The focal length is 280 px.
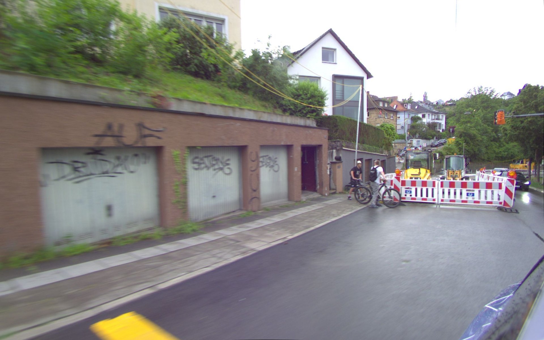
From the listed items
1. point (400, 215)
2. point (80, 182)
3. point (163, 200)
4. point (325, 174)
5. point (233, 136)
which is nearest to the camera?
point (80, 182)

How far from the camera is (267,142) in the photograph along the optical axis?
934 centimetres

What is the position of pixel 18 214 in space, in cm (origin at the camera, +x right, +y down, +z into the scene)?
(-375, 70, 422)

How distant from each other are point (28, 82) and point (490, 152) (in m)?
81.9

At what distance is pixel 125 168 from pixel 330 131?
13.0 m

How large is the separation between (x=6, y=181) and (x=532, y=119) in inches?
1282

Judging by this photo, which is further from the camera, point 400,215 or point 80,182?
point 400,215

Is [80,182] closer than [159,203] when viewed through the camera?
Yes

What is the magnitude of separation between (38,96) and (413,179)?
1235 centimetres

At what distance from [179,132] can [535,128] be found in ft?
103

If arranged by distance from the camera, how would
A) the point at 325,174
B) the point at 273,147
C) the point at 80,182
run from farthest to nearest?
the point at 325,174, the point at 273,147, the point at 80,182

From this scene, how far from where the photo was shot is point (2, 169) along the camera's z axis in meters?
4.08

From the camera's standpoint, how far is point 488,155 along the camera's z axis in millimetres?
64143

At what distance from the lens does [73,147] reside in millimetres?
5015

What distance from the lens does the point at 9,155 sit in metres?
4.14

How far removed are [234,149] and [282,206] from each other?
282cm

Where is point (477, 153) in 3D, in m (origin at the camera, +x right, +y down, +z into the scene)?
(46.61, -2.76, 62.76)

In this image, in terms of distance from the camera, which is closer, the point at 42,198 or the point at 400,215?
the point at 42,198

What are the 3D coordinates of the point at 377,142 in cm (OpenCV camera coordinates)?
(944, -202, 2434)

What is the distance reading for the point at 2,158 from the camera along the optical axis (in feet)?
13.4

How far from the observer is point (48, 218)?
478 cm

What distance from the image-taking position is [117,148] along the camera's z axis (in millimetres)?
5697

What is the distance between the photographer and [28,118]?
14.1 ft
